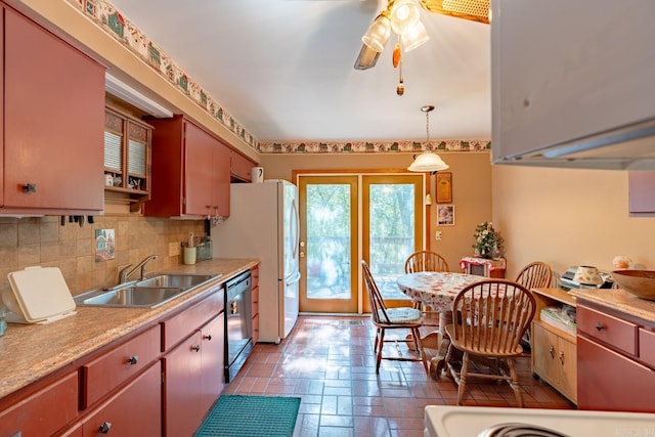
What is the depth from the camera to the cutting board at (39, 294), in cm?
135.5
